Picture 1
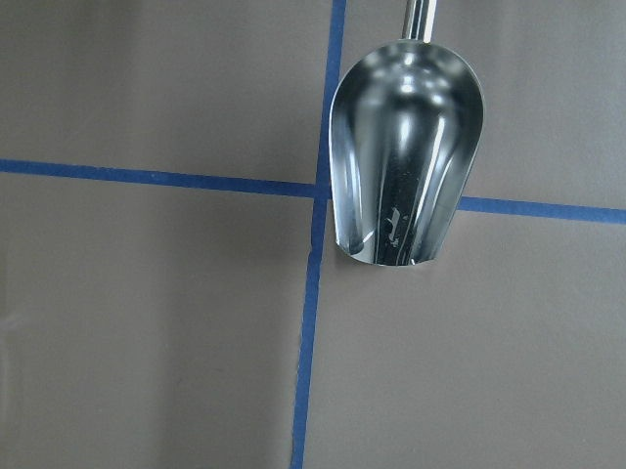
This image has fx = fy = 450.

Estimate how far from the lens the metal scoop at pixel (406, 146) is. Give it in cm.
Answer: approximately 29.3 centimetres
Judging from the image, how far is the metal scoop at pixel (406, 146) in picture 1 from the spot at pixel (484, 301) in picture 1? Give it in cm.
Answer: approximately 12.7 centimetres
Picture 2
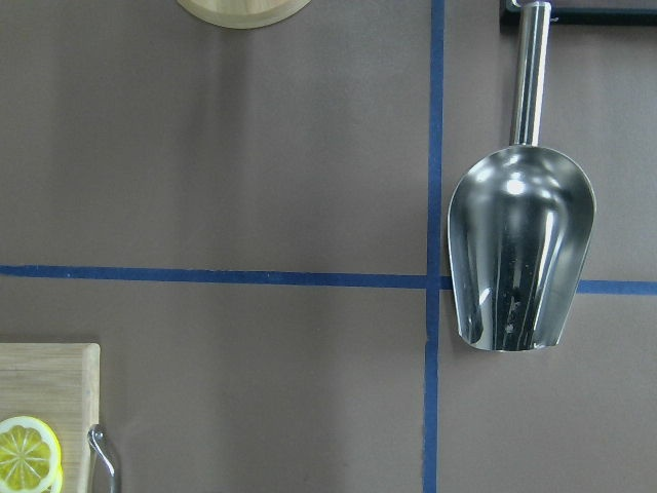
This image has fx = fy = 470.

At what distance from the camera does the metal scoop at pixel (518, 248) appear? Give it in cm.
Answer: approximately 32.7 centimetres
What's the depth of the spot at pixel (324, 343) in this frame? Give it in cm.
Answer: approximately 36.5 centimetres
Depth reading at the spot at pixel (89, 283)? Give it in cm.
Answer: approximately 37.9 centimetres
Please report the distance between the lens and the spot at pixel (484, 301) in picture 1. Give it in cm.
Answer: approximately 32.5 centimetres
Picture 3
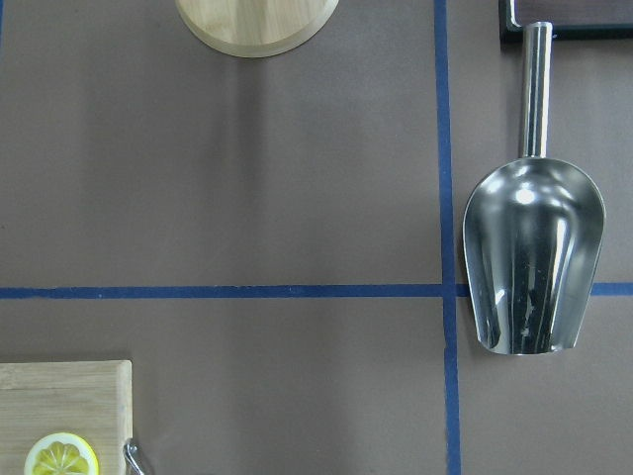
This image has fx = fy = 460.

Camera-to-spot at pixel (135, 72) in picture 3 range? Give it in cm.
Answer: approximately 40.4 centimetres
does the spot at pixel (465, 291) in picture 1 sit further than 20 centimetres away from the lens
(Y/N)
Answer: Y
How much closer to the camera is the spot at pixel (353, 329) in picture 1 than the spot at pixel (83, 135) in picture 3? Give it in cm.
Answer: 7.2 centimetres
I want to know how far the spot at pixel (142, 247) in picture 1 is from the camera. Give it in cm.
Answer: approximately 34.0 centimetres
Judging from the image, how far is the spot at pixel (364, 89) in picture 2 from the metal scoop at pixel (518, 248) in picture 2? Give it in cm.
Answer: approximately 16.9 centimetres
